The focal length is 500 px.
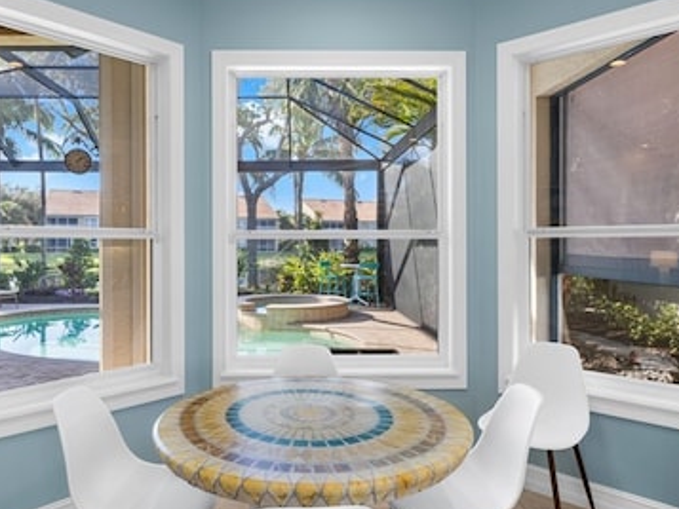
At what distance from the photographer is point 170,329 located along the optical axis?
2787 mm

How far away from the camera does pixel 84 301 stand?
103 inches

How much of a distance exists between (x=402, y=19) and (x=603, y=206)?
1519 mm

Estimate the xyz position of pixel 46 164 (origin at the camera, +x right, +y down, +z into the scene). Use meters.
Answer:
(-1.49, -0.46, 2.47)

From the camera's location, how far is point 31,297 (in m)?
2.43

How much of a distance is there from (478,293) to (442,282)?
0.71 feet

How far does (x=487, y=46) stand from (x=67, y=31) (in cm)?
224

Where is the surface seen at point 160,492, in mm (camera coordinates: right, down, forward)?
(-646, 856, 1765)

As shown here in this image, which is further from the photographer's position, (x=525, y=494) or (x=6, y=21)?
(x=525, y=494)

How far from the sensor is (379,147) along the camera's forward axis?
3.08m

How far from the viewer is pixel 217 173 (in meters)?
2.87

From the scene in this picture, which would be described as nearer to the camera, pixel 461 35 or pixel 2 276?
pixel 2 276

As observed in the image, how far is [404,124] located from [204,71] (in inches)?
47.9

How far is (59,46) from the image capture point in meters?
2.49

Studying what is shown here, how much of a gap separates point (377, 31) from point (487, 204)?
1.18 meters

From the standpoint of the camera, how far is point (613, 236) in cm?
268

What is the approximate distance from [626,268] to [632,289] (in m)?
0.11

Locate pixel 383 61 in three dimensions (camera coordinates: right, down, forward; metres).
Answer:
(0.24, -1.11, 2.93)

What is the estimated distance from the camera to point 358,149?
3.07m

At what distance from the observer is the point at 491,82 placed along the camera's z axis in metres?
2.92

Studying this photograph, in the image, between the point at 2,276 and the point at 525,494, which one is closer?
the point at 2,276
